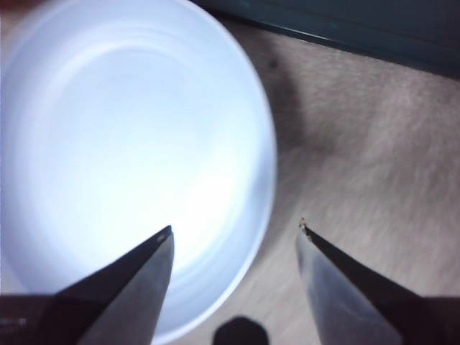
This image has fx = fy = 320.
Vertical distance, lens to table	6.9 inches.
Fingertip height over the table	1.9 inches.
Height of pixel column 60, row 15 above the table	0.6 inches.
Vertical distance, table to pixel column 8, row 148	0.0 inches.
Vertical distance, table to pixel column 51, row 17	0.7 inches.
